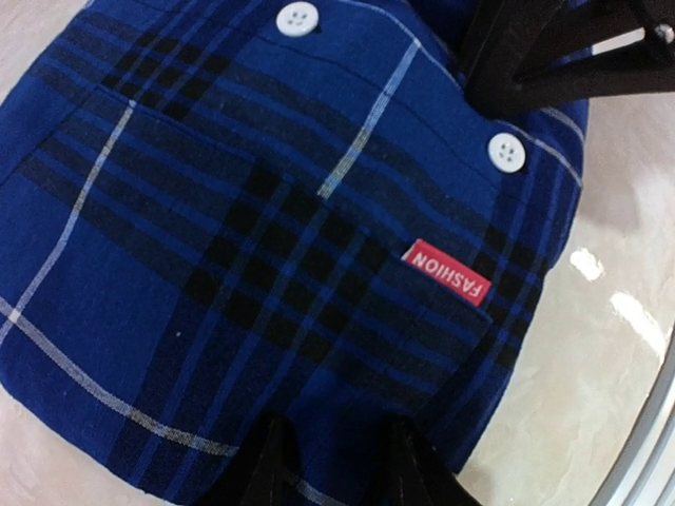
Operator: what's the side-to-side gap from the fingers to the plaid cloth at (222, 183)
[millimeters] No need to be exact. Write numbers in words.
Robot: Left by twenty-nine millimetres.
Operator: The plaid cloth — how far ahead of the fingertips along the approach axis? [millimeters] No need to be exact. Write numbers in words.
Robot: Twenty-four millimetres.
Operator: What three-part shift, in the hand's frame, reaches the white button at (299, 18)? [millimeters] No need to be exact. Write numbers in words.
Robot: Left by eleven millimetres, then up by one hundred ten millimetres, then forward by forty-eight millimetres.
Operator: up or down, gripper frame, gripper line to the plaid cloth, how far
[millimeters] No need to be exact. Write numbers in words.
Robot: Up by sixty-five millimetres.
